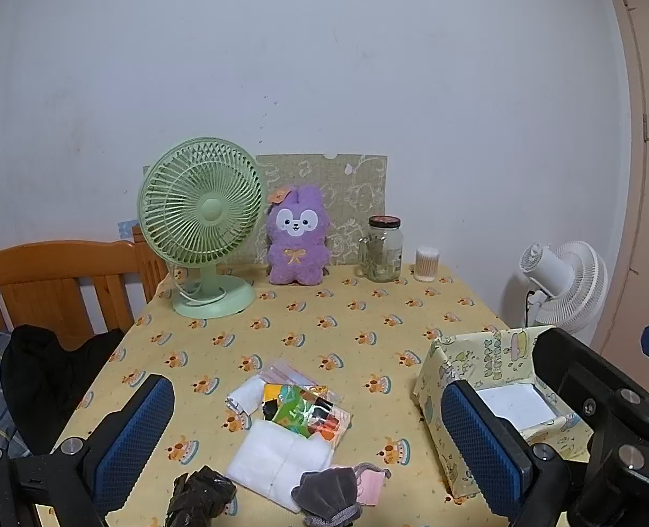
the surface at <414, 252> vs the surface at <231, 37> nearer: The surface at <231, 37>.
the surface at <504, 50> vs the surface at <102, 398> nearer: The surface at <102, 398>.
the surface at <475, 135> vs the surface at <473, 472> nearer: The surface at <473, 472>.
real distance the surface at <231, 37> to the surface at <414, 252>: 29 inches.
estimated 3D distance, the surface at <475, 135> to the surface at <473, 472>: 35 inches.
